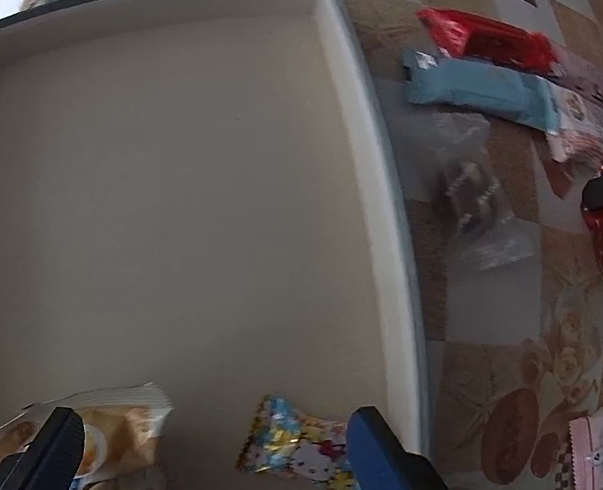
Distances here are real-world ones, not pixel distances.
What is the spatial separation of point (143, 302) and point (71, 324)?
41 millimetres

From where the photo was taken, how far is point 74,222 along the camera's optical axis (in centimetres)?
19.7

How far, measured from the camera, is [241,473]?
0.187 metres

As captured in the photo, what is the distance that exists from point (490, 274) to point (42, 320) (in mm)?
253

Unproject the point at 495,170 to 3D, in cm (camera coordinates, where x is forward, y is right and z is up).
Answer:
(24.8, 12.6, 5.0)

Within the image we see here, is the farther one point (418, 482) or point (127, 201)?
point (127, 201)

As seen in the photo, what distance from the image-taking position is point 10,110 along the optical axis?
0.202 m

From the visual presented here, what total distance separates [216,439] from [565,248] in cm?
25.1

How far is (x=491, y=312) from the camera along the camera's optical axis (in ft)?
0.756

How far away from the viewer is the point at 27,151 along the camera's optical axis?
20.0 centimetres

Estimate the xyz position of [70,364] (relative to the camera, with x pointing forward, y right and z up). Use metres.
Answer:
(0.183, -0.116, -0.059)

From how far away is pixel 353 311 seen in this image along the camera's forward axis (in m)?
0.211

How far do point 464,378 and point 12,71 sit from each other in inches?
13.12

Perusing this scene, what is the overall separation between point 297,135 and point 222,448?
0.168 meters

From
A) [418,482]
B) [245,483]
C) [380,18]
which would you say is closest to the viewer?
[418,482]

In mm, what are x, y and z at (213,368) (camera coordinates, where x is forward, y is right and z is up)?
(195, -42, -60)

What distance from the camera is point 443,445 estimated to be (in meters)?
0.211

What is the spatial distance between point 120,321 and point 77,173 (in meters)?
0.085

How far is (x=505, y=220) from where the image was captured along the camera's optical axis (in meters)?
0.243

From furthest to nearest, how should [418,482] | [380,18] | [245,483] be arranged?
[380,18] → [245,483] → [418,482]

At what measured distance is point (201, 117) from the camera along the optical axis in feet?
0.719

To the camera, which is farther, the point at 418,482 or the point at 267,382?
the point at 267,382
